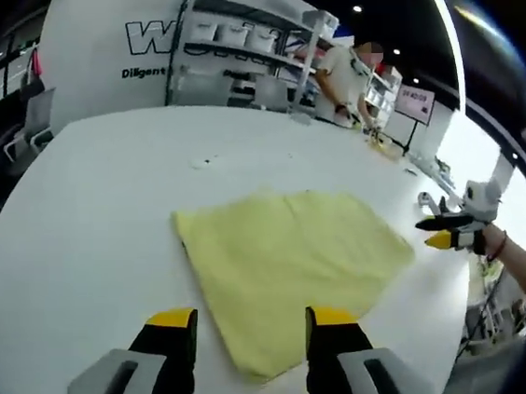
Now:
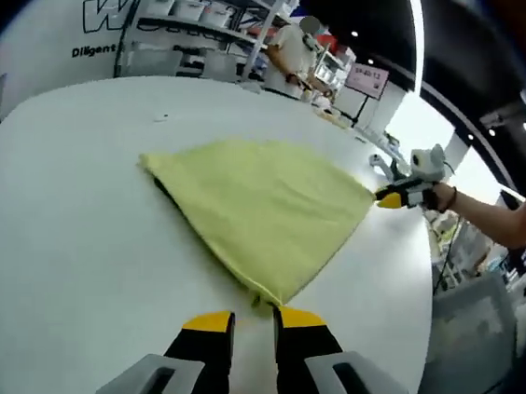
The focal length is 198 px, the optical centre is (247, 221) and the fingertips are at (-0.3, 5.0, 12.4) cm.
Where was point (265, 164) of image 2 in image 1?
[298, 223]
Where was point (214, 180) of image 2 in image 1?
[240, 246]
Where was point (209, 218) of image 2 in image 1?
[226, 294]
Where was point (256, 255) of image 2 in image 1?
[264, 337]
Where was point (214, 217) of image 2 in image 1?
[232, 293]
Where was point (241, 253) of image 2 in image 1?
[247, 335]
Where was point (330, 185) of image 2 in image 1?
[365, 243]
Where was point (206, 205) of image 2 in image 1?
[224, 277]
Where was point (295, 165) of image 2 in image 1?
[335, 223]
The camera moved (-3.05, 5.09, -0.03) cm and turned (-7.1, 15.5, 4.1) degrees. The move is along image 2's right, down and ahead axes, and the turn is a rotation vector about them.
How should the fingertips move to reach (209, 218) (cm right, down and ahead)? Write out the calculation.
In image 1: (226, 294)
Lens distortion: small
Without the rotation = (226, 294) rotated by (7.1, -15.5, -4.1) degrees = (175, 274)
Parallax in y = 274 - 218 = 56 px
Pixels from centre = 274 - 221 = 53 px
Depth = (focal length · move down - pixels from centre · move ahead) / parallax = (198 · 5.09 - 53 · (-0.03)) / 56 = (1007.82 - (-1.59)) / 56 = 1009.41 / 56 = 18.0 cm
Right of the camera = (x - centre x) · depth / focal length = (209 - 247) · 18.0 / 198 = -3.5 cm
Down from the camera = (y - centre y) · depth / focal length = (218 - 221) · 18.0 / 198 = -0.3 cm
From the fingertips = (right, down, depth) - fingertips = (-3.5, -0.3, 18.0) - (-0.3, 5.0, 12.4) = (-3.2, -5.3, 5.6) cm
Between the fingers? no
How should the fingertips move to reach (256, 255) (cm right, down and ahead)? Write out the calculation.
In image 1: (264, 337)
Lens distortion: too large to triangulate
Depth by eye ≈ 16.0 cm
Right of the camera = (x - centre x) · depth / focal length = (256 - 247) · 16.0 / 198 = 0.7 cm
Down from the camera = (y - centre y) · depth / focal length = (255 - 221) · 16.0 / 198 = 2.7 cm
From the fingertips = (right, down, depth) - fingertips = (0.7, 2.7, 16.0) - (-0.3, 5.0, 12.4) = (1.0, -2.3, 3.6) cm
Between the fingers? no
